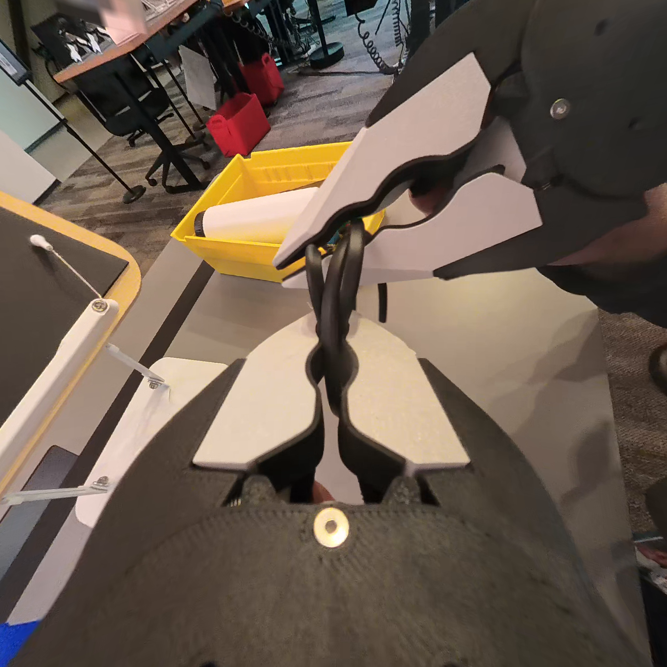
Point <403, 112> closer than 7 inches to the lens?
yes
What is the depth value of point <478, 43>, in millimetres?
93 millimetres
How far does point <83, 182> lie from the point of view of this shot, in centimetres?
337.7 centimetres
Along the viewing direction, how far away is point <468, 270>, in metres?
0.108 metres
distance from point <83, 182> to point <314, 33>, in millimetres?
3347 millimetres
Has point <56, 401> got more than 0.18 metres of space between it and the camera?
yes
